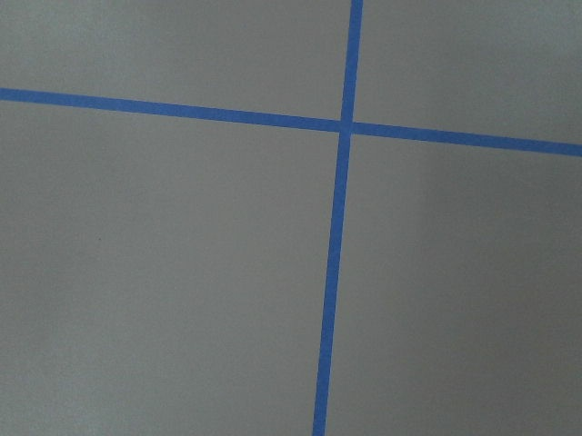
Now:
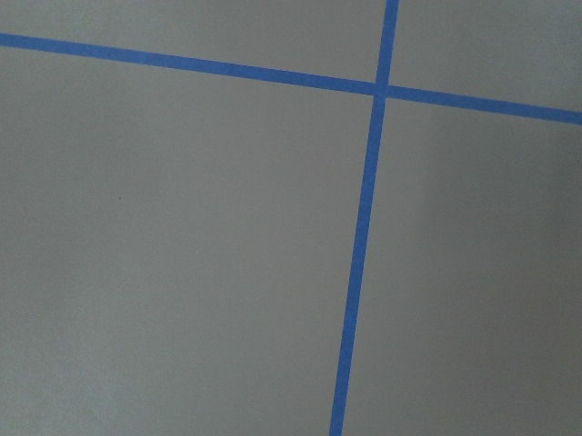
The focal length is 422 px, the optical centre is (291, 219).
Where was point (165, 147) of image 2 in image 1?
[142, 188]
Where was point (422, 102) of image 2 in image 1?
[386, 136]
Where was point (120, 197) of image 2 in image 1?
[100, 238]
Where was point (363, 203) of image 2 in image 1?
[333, 234]
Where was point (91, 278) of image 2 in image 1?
[73, 317]
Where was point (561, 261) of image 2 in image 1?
[527, 283]
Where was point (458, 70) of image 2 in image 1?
[419, 105]
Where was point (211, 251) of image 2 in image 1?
[189, 286]
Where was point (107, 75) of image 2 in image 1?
[85, 123]
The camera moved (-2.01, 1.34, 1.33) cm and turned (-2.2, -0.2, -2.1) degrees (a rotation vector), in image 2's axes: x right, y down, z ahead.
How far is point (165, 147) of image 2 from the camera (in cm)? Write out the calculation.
Same point in image 1: (142, 188)
Lens distortion: small
Corrected for the turn = (142, 188) rotated by (2.2, 0.2, 2.1) degrees = (145, 166)
Disparity in x = 145 - 165 = -20 px
Pixels from centre = 145 - 291 = -146 px
Depth = (focal length * move right - pixels from centre * move ahead) / disparity = (422 * (-2.01) - (-146) * 1.33) / (-20) = (-848.22 - (-194.18)) / (-20) = -654.04 / (-20) = 32.7 cm
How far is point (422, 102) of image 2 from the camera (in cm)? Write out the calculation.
Same point in image 1: (386, 136)
Lens distortion: small
Corrected for the turn = (386, 136) rotated by (2.2, 0.2, 2.1) degrees = (392, 123)
Disparity in x = 392 - 422 = -30 px
Pixels from centre = 392 - 291 = 101 px
Depth = (focal length * move right - pixels from centre * move ahead) / disparity = (422 * (-2.01) - 101 * 1.33) / (-30) = (-848.22 - 134.33) / (-30) = -982.55 / (-30) = 32.8 cm
